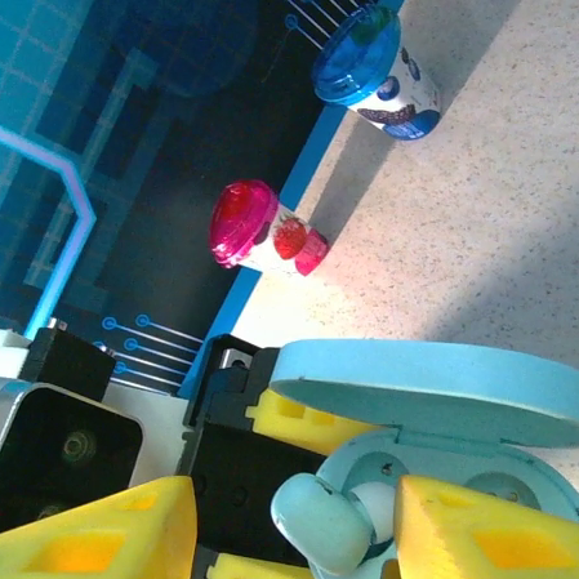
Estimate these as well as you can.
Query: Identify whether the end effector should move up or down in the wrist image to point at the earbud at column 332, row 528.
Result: Down.
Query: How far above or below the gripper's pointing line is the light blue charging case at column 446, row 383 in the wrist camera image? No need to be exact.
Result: 3 centimeters up.
